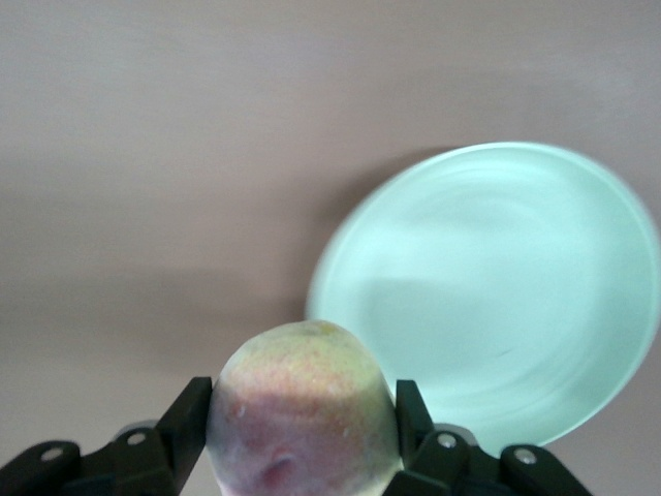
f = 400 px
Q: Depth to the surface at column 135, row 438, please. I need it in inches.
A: Maybe 4.3 in.
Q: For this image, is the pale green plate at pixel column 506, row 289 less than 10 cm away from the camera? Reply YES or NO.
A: NO.
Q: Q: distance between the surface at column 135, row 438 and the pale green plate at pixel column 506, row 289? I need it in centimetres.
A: Straight line: 23.7 cm.
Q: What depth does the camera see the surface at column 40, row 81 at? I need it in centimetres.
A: About 23.3 cm.
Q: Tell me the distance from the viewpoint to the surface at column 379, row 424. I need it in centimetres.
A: Around 12.8 cm.
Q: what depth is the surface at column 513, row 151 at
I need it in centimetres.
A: Estimated at 23.6 cm.
